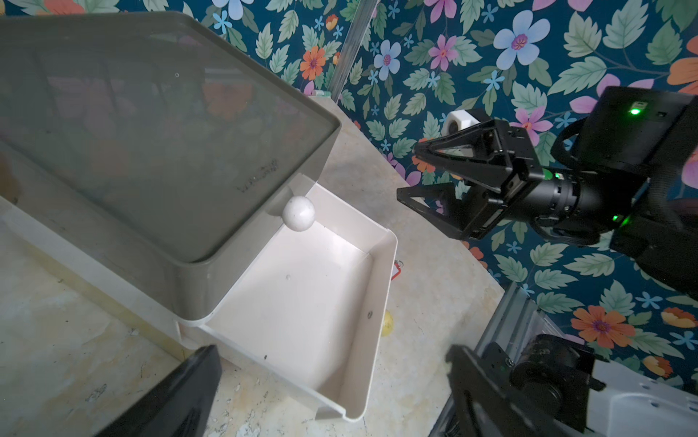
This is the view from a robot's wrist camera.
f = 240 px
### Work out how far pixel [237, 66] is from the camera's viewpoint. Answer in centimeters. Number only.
24.2

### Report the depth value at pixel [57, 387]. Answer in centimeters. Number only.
21.6

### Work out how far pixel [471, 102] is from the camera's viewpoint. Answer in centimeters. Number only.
57.1

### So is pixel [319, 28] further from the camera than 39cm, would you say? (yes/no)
Yes.

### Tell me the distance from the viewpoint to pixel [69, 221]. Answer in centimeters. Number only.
13.4

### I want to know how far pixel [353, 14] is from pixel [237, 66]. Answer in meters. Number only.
0.604

